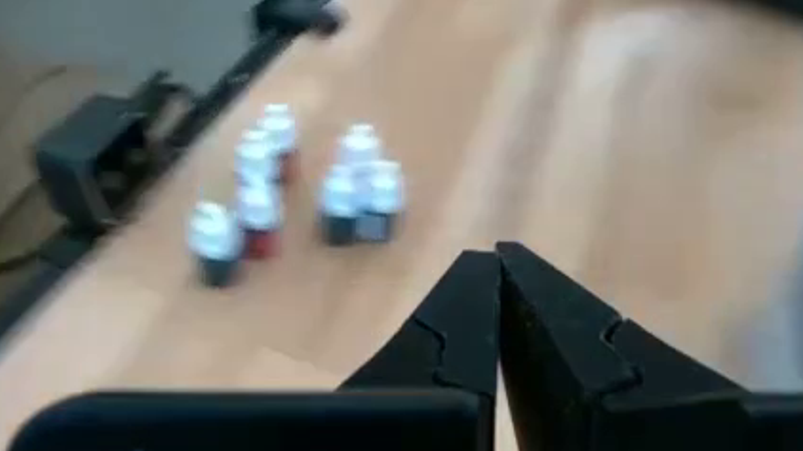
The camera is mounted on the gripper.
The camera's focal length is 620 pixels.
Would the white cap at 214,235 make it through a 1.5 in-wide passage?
yep
